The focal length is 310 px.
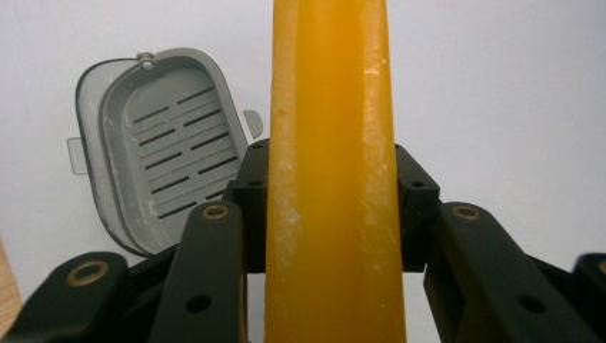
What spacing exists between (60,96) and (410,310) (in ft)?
0.957

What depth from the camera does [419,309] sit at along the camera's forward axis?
0.701ft

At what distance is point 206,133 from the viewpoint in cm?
19.0

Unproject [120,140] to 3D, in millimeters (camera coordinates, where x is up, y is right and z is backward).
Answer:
(19, -114, -193)

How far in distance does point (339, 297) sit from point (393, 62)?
0.803 feet

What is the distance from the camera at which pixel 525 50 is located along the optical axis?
0.292 meters

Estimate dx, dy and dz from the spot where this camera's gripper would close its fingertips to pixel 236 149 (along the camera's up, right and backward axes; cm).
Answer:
(0.9, -4.4, -7.6)

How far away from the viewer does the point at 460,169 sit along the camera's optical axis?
0.249 metres

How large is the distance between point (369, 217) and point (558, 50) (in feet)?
1.135

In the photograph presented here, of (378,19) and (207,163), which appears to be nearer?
(378,19)

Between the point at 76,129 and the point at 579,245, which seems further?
the point at 579,245

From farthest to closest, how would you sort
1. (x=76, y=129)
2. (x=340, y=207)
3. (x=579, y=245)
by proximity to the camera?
(x=579, y=245)
(x=76, y=129)
(x=340, y=207)

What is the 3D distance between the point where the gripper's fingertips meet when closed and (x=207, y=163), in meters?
0.100

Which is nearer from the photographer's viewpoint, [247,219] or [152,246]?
[247,219]

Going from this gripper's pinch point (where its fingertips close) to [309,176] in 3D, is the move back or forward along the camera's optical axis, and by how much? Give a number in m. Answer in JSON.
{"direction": "back", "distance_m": 0.031}

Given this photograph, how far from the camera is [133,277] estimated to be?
0.066 m

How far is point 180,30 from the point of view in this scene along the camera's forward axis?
25.0 cm

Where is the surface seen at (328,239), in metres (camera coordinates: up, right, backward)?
(-0.016, 0.006, -0.073)

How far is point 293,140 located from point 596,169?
31.7 cm

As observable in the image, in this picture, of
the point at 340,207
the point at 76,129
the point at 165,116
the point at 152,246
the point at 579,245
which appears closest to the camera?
the point at 340,207

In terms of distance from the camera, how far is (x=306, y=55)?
0.082 metres

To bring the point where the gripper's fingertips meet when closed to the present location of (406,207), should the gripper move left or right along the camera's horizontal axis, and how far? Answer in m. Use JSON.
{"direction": "right", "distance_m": 0.022}

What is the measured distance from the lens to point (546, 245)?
0.240 m

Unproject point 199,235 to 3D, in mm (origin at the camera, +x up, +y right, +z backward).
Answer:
(-14, -23, -68)

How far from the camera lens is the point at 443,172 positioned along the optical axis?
24.6 cm

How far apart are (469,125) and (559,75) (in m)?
0.116

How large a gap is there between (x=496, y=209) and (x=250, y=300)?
7.83 inches
